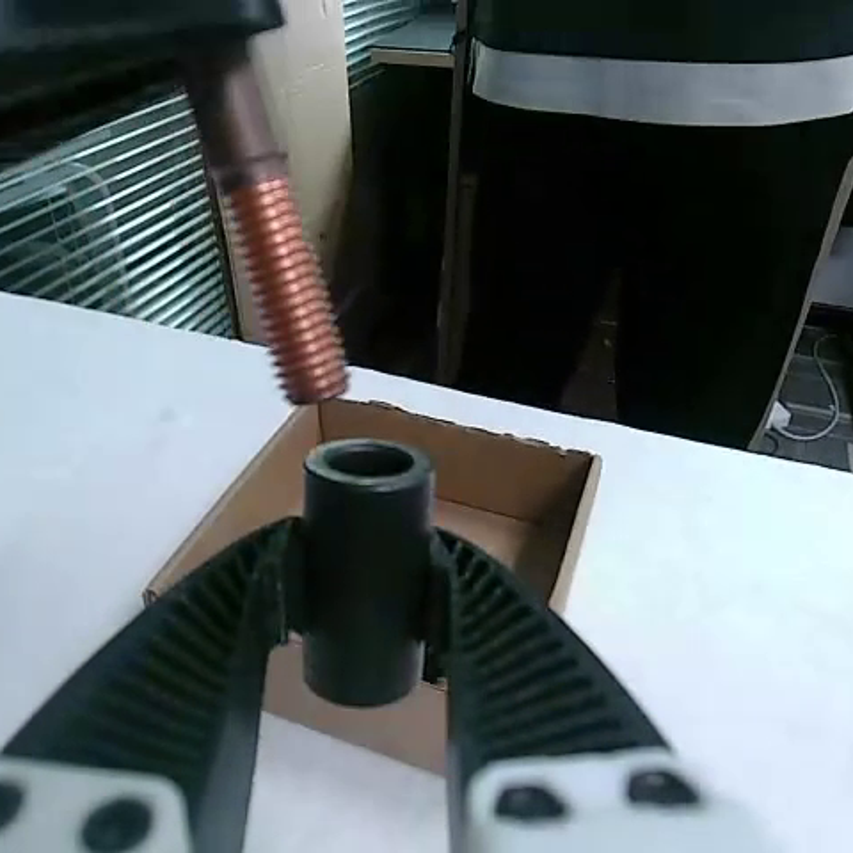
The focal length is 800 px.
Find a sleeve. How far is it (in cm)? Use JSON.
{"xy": [368, 569], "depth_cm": 12.5}
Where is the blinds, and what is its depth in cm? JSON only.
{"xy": [134, 196], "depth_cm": 104.0}
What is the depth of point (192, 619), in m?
0.107
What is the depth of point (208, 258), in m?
1.182
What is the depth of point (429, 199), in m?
1.691
